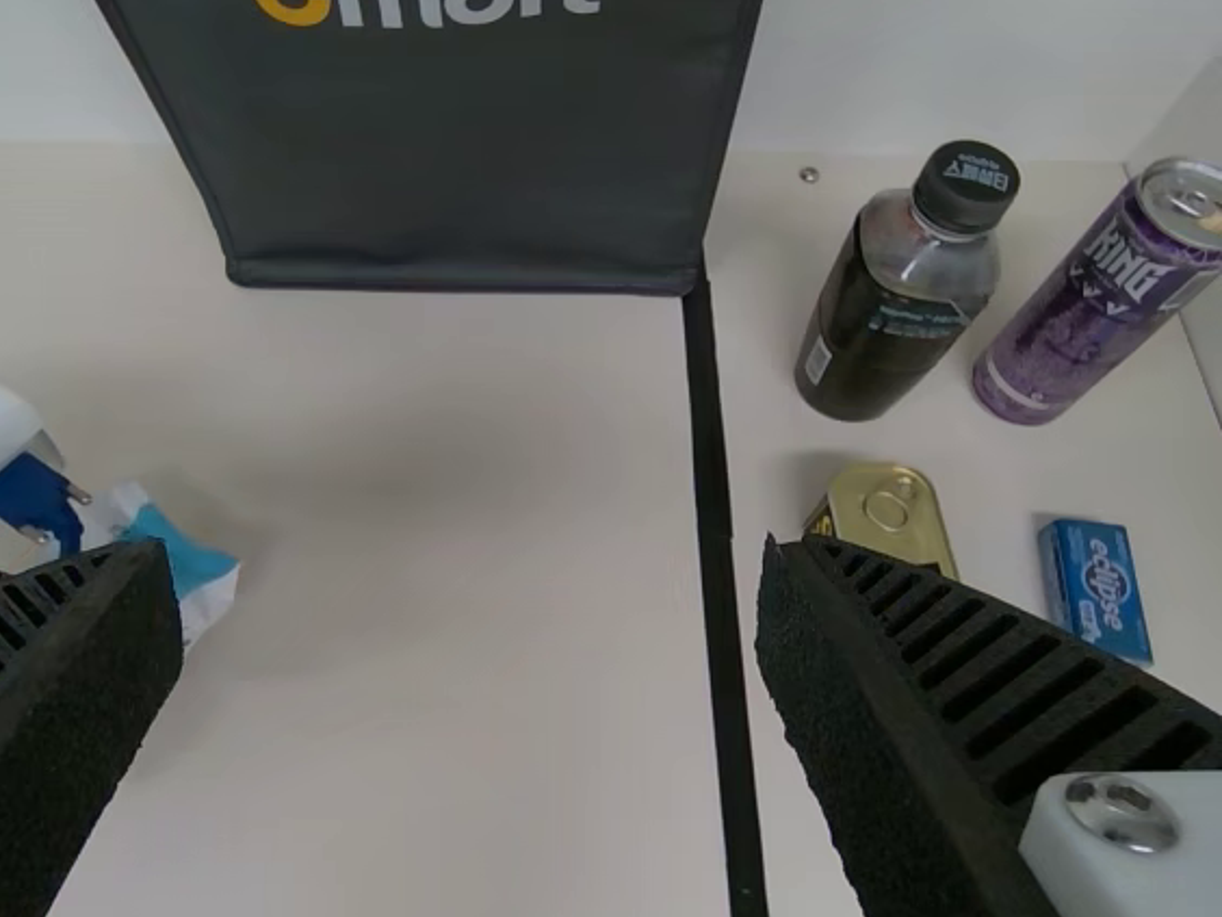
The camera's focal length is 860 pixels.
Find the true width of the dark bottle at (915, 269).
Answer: approximately 0.071 m
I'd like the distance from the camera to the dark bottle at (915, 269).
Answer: approximately 0.395 m
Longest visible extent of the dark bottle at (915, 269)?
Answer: approximately 0.160 m
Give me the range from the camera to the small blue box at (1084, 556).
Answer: approximately 0.451 m
